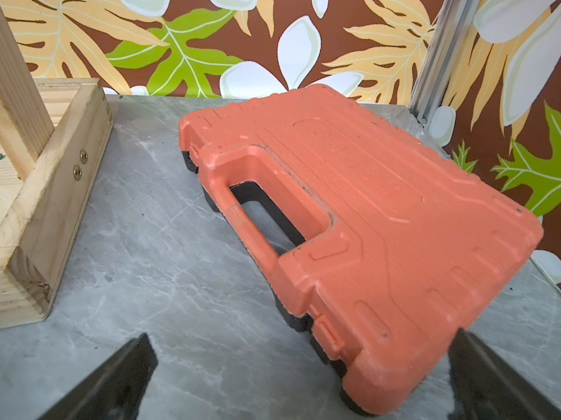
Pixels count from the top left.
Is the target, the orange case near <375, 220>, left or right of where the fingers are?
Right

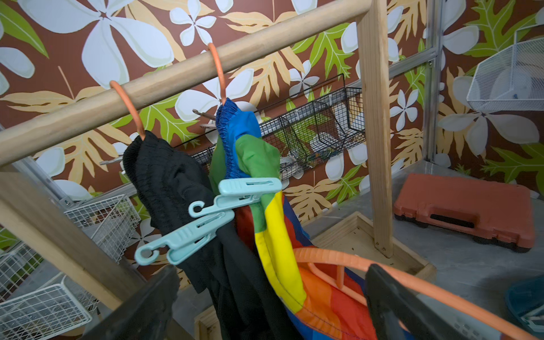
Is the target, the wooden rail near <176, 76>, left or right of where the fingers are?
Left

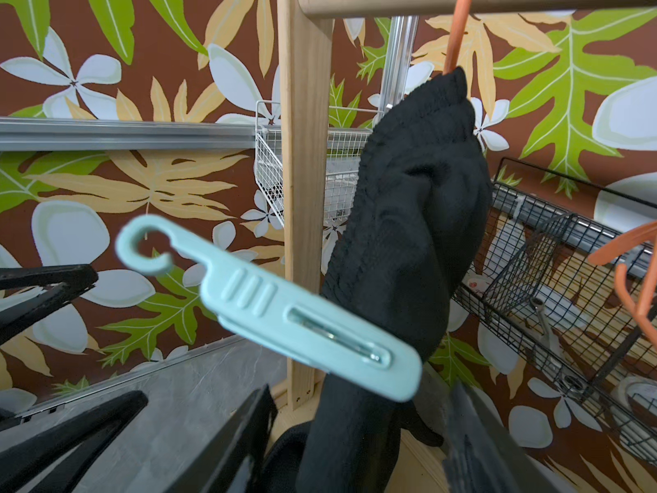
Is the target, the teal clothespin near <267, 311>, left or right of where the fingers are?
Left

